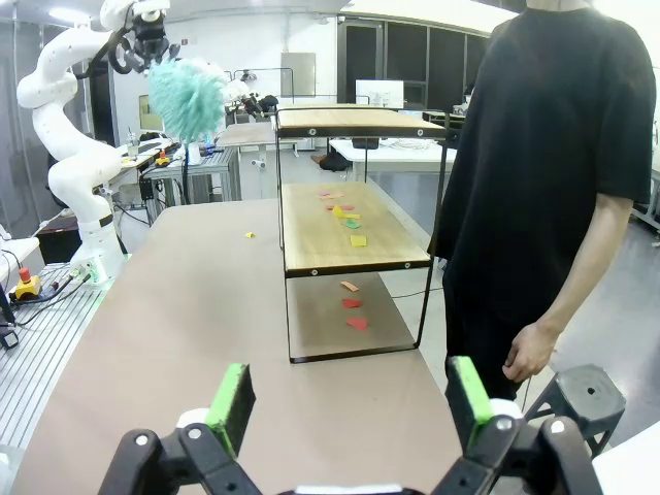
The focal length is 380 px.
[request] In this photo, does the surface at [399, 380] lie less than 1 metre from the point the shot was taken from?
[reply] yes
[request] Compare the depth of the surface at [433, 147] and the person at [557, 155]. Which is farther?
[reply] Looks like the surface at [433, 147].
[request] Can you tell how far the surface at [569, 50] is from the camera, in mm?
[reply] About 406 millimetres from the camera.
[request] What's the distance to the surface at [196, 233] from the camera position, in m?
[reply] I'd say 1.048 metres.
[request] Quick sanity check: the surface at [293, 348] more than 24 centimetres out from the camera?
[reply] yes
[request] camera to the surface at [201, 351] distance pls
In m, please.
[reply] 0.579 metres from the camera.
